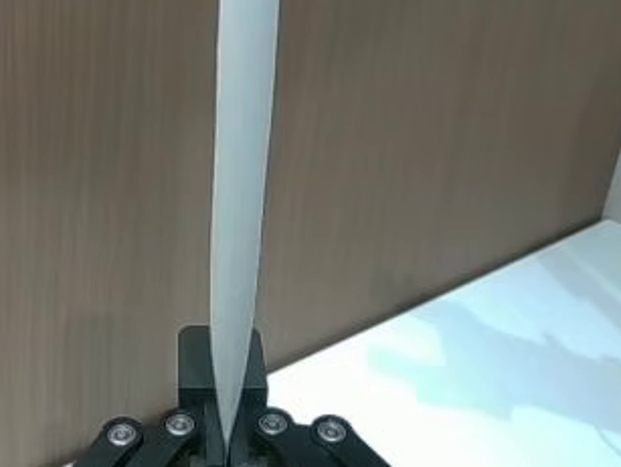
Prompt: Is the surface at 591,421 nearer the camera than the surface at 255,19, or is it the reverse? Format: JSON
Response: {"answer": "surface at 255,19"}

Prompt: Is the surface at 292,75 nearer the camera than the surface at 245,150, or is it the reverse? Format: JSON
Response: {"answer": "surface at 245,150"}

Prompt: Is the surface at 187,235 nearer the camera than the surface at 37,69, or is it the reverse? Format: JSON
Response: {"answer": "surface at 37,69"}

